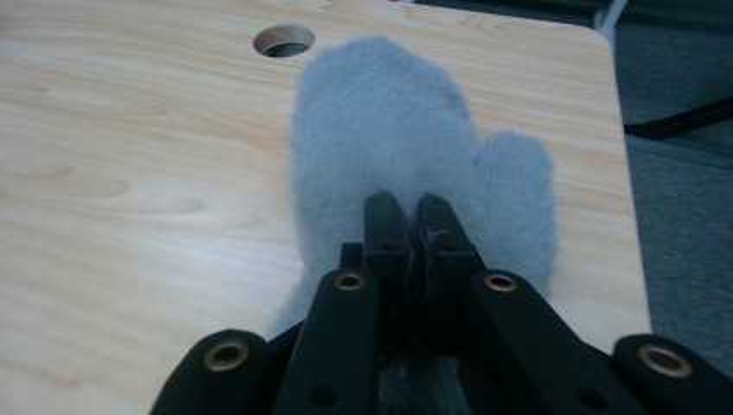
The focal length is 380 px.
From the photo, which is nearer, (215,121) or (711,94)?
(215,121)

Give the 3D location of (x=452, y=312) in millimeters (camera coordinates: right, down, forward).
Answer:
(17, 21, 76)

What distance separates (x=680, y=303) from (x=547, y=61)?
0.776 m

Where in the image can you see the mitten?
[381,130]

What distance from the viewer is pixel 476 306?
2.63 inches

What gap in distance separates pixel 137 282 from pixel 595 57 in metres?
0.342

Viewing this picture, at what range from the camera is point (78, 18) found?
1.089 ft

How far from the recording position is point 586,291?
176mm

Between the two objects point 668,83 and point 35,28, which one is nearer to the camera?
point 35,28

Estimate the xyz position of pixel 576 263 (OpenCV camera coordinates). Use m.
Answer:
(0.104, 0.028, 0.184)

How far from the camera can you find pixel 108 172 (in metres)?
0.224

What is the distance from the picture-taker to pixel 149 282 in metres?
0.182

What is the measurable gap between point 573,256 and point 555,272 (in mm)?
14

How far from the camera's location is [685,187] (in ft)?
3.095

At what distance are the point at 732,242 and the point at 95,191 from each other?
3.878 ft

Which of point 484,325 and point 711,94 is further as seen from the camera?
point 711,94

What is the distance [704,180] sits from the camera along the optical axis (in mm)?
956

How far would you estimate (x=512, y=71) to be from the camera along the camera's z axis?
27.8 centimetres
